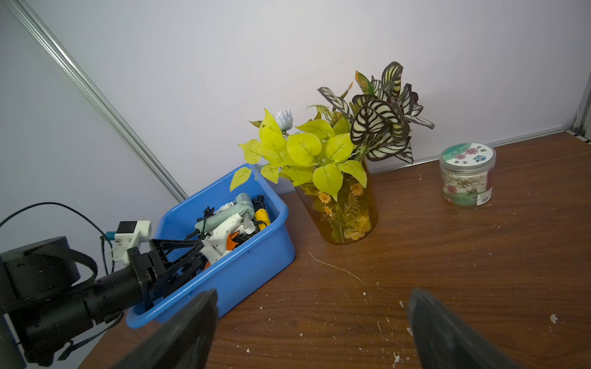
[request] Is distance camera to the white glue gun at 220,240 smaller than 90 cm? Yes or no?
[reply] yes
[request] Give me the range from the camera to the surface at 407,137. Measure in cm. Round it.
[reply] 27 cm
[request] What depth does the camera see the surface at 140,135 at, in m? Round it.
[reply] 0.73 m
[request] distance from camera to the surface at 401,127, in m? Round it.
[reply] 0.26 m
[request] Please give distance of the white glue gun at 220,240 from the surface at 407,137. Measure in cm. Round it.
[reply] 44 cm
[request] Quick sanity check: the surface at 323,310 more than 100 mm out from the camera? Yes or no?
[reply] yes
